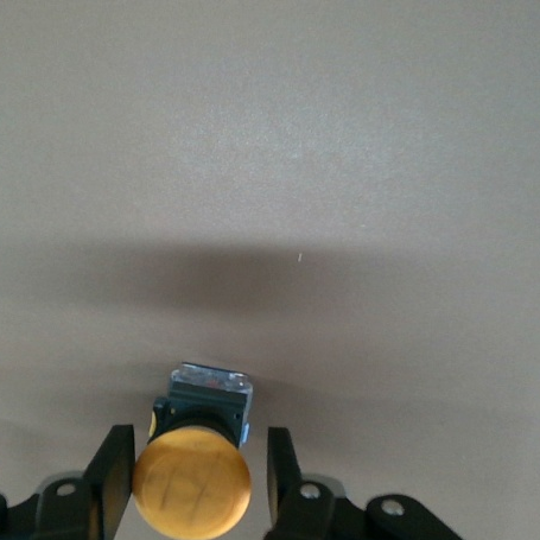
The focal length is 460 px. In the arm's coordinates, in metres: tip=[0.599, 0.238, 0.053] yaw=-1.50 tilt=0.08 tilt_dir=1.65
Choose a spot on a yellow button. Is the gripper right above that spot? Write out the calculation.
Yellow button: pixel (195, 474)
Spot straight below the gripper: (203, 453)
Error right in the image ≈ 0.001 m
Error up in the image ≈ 0.007 m (measured parallel to the ground, though from here the point appears below the landing spot)
Image right, in the arm's axes = (cos(yaw), sin(yaw)) = (cos(-1.50), sin(-1.50)) = (0.071, -0.997)
Image up, in the arm's axes = (-sin(yaw), cos(yaw)) = (0.997, 0.071)
Move = error right × image right + error up × image up = 0.001 × (0.071, -0.997) + 0.007 × (0.997, 0.071) = (0.007, -0.001) m
Goal = tip + move = (0.599, 0.238) + (0.007, -0.001) = (0.606, 0.237) m
Length of the move = √(0.007² + (-0.001)²) = 0.007 m
Lined up (within 0.02 m)? 0.007 < 0.02, so yes
